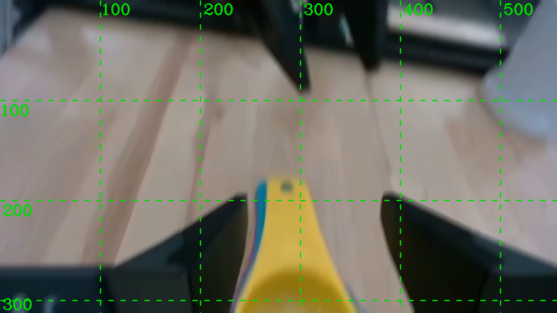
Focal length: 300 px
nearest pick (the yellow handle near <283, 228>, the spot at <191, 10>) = the yellow handle near <283, 228>
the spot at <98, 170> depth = 25.0 cm
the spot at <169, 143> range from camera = 27.7 cm
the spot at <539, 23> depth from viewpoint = 32.5 cm
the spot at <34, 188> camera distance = 23.3 cm
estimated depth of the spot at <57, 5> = 37.7 cm
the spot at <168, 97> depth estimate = 31.3 cm
